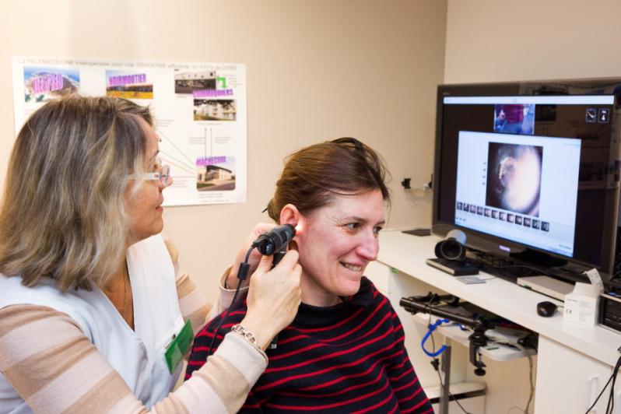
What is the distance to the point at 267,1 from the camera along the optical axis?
2.88 meters

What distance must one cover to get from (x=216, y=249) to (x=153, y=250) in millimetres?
1175

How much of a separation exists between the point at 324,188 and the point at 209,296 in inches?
65.9

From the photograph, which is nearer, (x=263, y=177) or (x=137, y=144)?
(x=137, y=144)

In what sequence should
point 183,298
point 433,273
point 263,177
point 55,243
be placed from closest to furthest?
1. point 55,243
2. point 183,298
3. point 433,273
4. point 263,177

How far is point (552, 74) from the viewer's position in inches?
103

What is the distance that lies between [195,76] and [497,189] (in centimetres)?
136

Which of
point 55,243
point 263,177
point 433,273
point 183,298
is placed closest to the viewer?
point 55,243

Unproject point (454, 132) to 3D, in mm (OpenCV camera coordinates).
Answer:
(615, -316, 2752)

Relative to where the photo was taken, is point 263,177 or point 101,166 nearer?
point 101,166

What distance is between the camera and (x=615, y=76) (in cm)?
229

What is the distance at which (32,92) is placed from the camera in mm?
2598

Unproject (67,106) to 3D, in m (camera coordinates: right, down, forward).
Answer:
(-0.53, -0.22, 1.41)

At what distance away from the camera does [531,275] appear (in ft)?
7.87

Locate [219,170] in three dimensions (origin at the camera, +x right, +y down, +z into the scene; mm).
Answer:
(-412, -167, 2912)

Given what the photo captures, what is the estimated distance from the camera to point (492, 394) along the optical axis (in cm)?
306

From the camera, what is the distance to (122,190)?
139cm

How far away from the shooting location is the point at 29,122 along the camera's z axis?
55.1 inches

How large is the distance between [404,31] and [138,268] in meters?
2.01

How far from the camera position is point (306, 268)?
148 centimetres

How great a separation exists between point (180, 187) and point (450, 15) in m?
1.58

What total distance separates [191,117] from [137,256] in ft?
4.07

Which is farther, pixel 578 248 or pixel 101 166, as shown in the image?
pixel 578 248
